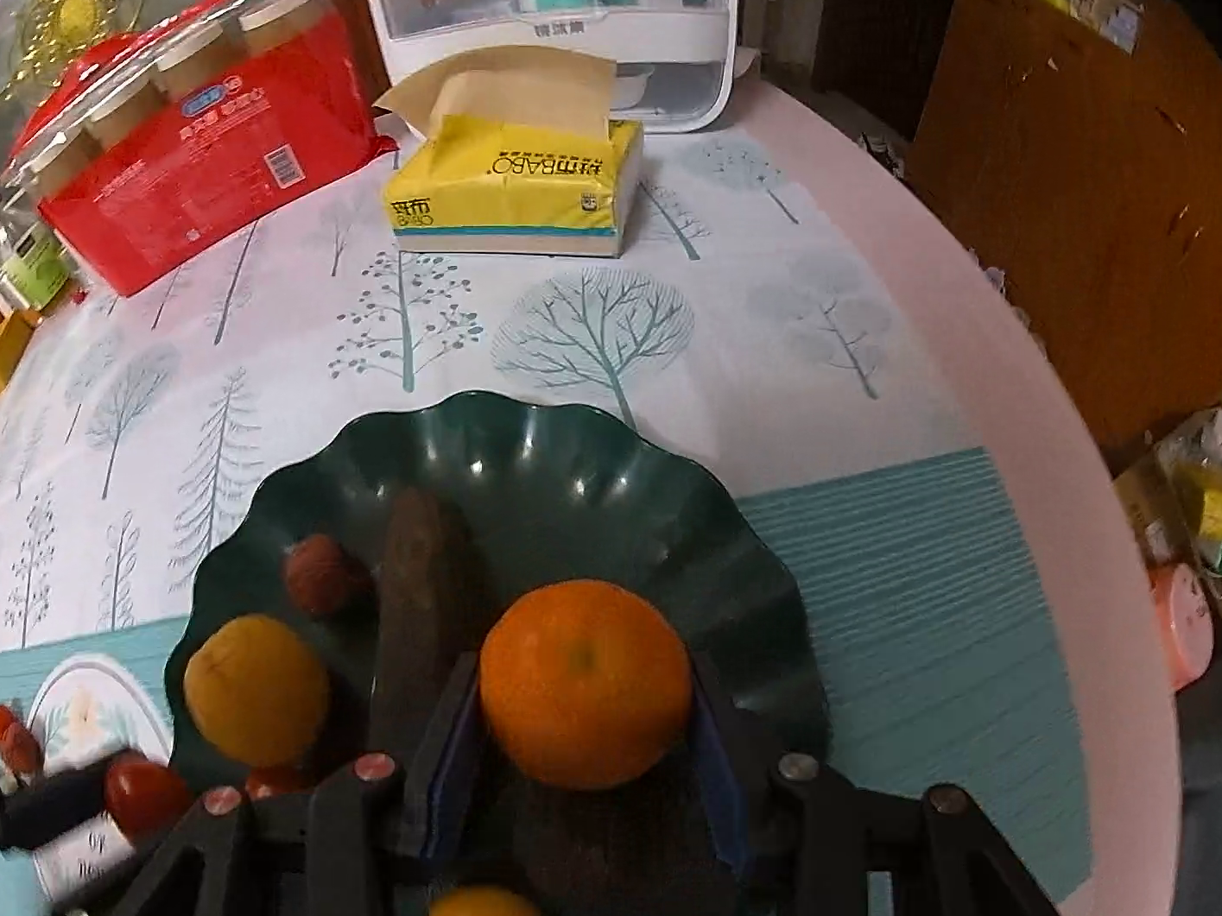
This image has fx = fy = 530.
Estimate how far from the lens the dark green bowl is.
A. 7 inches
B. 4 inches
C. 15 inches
A
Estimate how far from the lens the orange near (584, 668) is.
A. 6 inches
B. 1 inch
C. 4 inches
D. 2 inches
C
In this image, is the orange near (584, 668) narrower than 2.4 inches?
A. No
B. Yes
B
